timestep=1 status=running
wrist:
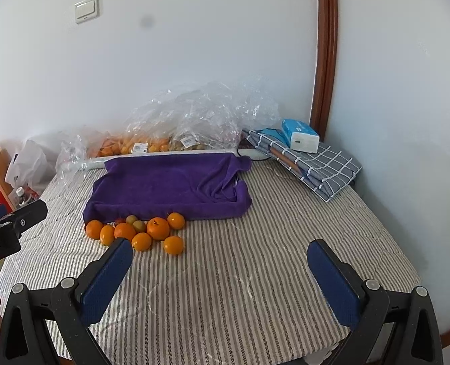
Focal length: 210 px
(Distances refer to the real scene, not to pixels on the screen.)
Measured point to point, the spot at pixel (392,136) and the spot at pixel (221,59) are 56.1 cm apart.
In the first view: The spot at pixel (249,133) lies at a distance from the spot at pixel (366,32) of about 50.8 cm.
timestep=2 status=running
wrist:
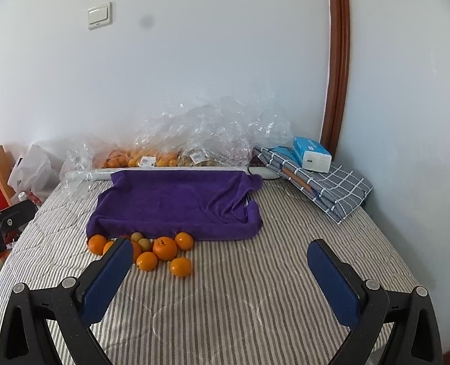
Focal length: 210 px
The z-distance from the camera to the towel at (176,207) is 45.5 cm.
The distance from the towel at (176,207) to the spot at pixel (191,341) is 29.4 cm.
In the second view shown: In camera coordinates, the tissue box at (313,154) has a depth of 53.7 cm.
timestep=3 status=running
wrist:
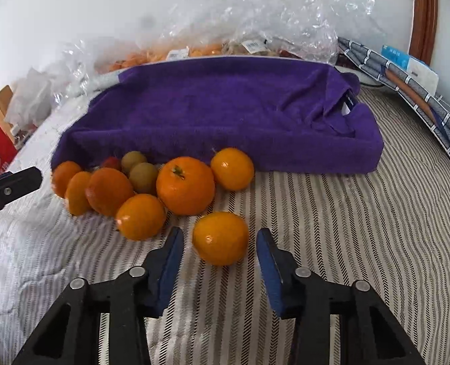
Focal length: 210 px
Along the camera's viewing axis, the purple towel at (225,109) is 23.5 cm out.
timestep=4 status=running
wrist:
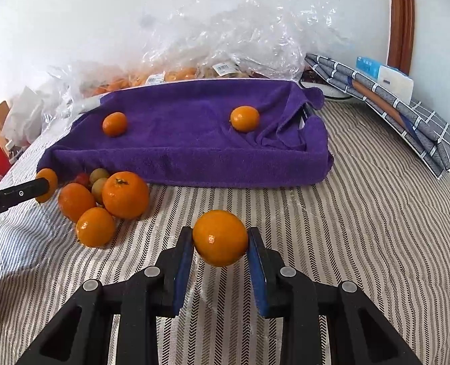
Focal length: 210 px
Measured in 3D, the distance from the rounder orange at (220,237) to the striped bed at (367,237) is 12.7 cm.
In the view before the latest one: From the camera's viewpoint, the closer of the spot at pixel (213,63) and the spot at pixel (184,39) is the spot at pixel (213,63).
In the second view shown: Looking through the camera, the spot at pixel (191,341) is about 21.6 cm away.
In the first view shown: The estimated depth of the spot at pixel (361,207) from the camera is 43.2 cm.
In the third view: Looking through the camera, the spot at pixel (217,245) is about 10.9 cm away.
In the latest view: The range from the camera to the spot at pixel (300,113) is 23.8 cm.
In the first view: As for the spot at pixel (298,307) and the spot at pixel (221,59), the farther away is the spot at pixel (221,59).
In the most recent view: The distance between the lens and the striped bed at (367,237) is 13.7 cm.
